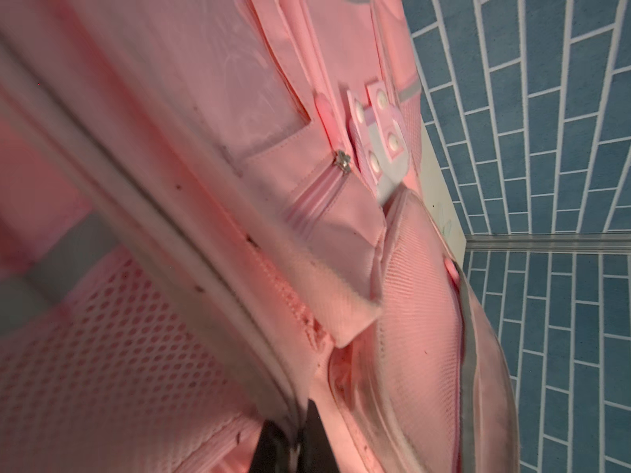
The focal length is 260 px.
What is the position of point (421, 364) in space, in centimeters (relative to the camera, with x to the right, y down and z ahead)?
(6.1, 7.1, 15.7)

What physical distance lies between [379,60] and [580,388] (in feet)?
2.466

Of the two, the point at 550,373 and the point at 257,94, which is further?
the point at 550,373

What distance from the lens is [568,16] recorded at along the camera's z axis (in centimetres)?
37.2

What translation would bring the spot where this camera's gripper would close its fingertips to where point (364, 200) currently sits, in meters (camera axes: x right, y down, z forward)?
(0.037, -0.076, 0.067)

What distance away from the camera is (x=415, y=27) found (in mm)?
420

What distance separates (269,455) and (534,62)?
0.548m

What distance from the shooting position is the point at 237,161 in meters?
0.095

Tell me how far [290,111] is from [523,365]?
79.5 centimetres

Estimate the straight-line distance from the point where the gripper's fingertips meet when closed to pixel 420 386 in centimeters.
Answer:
9.4

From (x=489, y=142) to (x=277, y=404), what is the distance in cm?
61.6

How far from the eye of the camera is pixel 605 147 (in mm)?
501

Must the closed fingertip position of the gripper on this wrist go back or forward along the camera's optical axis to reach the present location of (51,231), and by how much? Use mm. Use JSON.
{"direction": "back", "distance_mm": 31}

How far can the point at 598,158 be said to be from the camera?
20.50 inches

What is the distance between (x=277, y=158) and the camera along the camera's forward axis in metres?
0.114

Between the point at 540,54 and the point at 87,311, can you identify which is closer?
the point at 87,311

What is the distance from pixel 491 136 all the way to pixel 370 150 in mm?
460

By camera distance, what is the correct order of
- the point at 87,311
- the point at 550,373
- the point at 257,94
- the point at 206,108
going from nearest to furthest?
the point at 87,311 → the point at 206,108 → the point at 257,94 → the point at 550,373

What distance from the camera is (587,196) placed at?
59.7cm

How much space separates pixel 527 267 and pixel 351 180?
0.799 m

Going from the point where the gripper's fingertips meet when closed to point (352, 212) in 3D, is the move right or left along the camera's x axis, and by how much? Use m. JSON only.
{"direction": "right", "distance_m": 0.029}

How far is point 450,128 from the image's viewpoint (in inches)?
21.45

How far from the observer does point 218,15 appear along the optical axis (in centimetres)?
10.2

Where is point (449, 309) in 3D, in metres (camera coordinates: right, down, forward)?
(0.107, 0.056, 0.223)

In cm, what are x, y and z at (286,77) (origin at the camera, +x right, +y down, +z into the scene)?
(-1.5, -6.9, 13.0)

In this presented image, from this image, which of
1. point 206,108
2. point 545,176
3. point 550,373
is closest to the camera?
point 206,108

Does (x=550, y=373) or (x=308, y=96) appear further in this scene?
(x=550, y=373)
